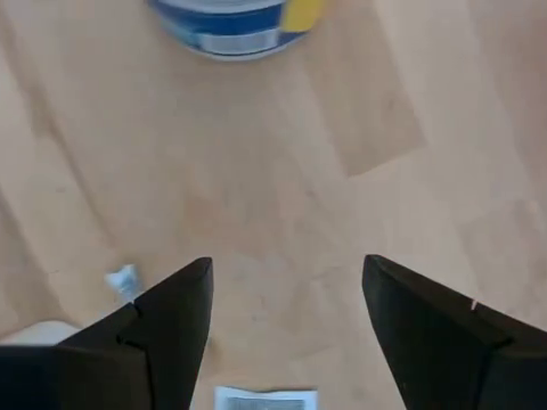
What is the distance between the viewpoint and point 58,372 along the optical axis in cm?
3.5

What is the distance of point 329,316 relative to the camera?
22.0cm

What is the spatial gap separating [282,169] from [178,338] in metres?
0.15

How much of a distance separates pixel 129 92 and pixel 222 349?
15.8cm

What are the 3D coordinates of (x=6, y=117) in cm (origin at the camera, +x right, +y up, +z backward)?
(-15.1, 4.9, -19.8)

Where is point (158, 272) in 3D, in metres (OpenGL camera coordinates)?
(-0.067, -0.040, -0.212)

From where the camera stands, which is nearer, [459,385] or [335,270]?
[459,385]

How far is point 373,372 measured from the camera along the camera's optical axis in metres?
0.23

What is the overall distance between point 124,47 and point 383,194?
0.542 ft

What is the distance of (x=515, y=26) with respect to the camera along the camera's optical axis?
20.6cm

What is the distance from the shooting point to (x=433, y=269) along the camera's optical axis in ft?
0.72

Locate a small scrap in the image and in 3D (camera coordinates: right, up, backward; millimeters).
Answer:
[122,279], at (-89, -44, -211)

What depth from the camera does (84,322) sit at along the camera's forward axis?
21.4 cm

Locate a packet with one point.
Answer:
(267,400)

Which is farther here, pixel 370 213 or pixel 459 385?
pixel 370 213

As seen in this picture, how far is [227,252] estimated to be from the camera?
0.21m

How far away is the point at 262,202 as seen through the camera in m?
0.21

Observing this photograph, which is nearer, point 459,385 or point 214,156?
point 459,385

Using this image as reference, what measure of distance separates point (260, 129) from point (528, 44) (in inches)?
5.98
